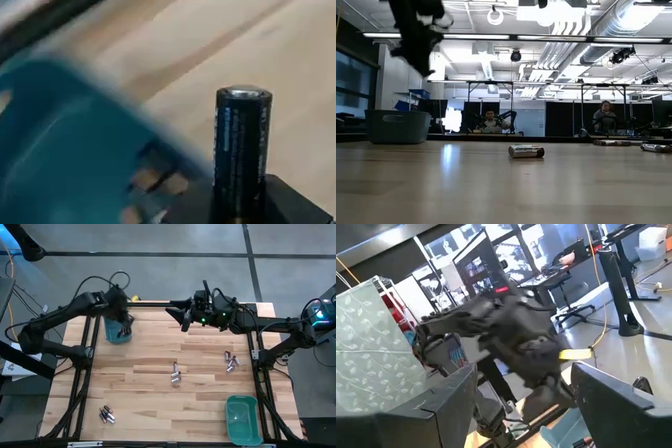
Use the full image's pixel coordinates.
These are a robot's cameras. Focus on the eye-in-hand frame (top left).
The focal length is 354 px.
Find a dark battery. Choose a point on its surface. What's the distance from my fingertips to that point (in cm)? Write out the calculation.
Where the fingertips would meet: at (240, 194), depth ≈ 11.0 cm
Dark battery: at (242, 151), depth ≈ 8.5 cm
Ahead = object depth - fingertip depth = 8.5 - 11.0 = -2.5 cm
Right of the fingertips ≈ -0.2 cm
Down from the fingertips ≈ -1.4 cm
Total distance = √(ahead² + right² + down²) = √((-2.5)² + (-0.2)² + (-1.4)²) = 2.9 cm
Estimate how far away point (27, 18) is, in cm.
29.2
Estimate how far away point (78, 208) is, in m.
0.286
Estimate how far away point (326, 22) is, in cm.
31.3
